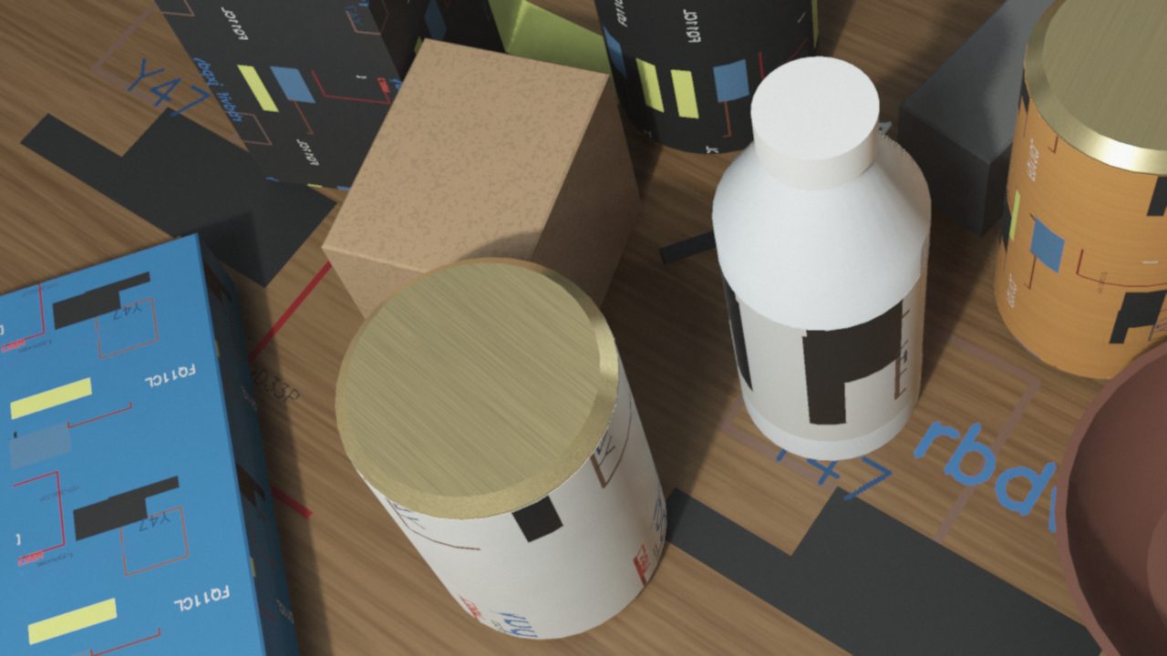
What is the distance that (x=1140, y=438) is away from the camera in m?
0.439

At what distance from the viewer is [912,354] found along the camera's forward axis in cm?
43.7

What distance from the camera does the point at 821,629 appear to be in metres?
0.449

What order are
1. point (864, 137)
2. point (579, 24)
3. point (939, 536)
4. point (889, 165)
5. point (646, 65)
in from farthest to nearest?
point (579, 24) → point (646, 65) → point (939, 536) → point (889, 165) → point (864, 137)

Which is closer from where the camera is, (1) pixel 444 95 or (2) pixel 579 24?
(1) pixel 444 95

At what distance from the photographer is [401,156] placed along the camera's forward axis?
0.462 metres

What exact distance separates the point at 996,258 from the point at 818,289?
0.138m

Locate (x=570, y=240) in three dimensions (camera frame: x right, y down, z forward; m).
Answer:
(-0.004, -0.027, 0.467)

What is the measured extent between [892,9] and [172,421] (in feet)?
0.958

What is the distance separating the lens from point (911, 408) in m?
0.471

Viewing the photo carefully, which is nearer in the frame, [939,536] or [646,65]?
[939,536]

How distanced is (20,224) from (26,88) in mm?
66

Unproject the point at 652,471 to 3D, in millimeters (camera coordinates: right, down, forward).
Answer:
(20, 42, 440)

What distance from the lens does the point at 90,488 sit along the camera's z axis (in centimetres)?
47.2

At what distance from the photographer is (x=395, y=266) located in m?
0.445

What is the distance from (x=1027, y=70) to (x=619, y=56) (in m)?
0.158

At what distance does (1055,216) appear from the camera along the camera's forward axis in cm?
40.6

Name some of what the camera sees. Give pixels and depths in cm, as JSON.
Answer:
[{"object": "box", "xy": [489, 175], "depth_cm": 45.4}]
